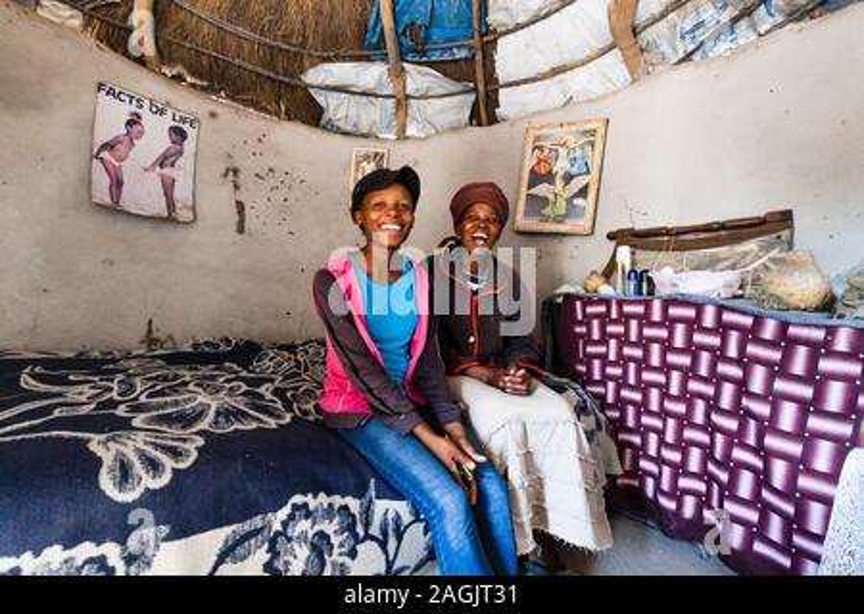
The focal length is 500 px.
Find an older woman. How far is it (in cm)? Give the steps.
Pixel: (511, 386)
Edges: (454, 198), (573, 543)
Span in the image = sqrt((573 - 454)^2 + (543 - 198)^2) = 365 px
Actual span: about 117.8 cm
Depth = focal length * actual span / span in the image = 500 * 117.8 / 365 = 161.4 cm
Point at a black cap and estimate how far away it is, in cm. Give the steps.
Pixel: (384, 183)
Edges: (352, 192), (419, 177)
Span in the image = sqrt((419 - 352)^2 + (192 - 177)^2) = 69 px
Actual span: about 21.8 cm
Depth = focal length * actual span / span in the image = 500 * 21.8 / 69 = 158.0 cm
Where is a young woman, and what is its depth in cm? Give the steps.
Pixel: (408, 382)
Edges: (358, 183), (469, 574)
Span in the image = sqrt((469 - 358)^2 + (574 - 183)^2) = 406 px
Actual span: about 118.1 cm
Depth = focal length * actual span / span in the image = 500 * 118.1 / 406 = 145.4 cm
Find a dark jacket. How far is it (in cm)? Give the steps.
Pixel: (363, 365)
Edges: (315, 273), (415, 425)
Span in the image = sqrt((415 - 315)^2 + (425 - 273)^2) = 182 px
Actual span: about 53.0 cm
Depth = focal length * actual span / span in the image = 500 * 53.0 / 182 = 145.6 cm
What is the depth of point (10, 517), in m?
0.992
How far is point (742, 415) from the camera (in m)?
1.557
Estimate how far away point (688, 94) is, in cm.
222.6
